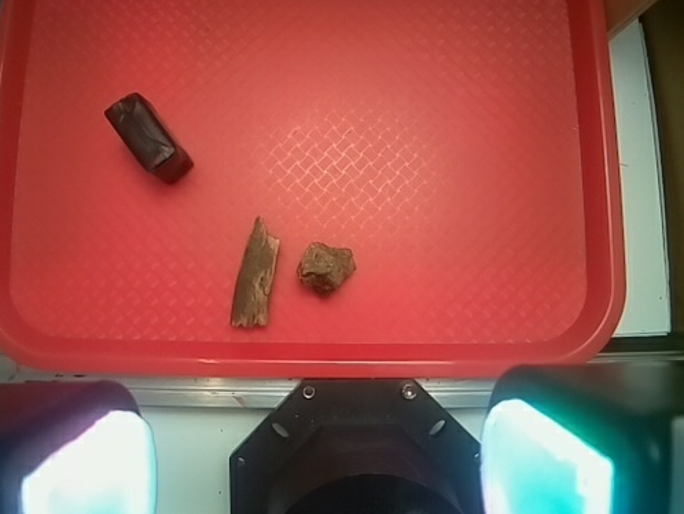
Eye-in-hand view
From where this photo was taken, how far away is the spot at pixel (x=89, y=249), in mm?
288 mm

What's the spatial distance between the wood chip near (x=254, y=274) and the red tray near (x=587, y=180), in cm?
23.5 cm

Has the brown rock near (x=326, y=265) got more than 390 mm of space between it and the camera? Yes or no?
no

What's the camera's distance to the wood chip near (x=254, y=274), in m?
0.290 m

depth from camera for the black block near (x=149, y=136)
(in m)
0.268 m

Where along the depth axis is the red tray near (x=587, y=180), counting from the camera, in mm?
317 mm

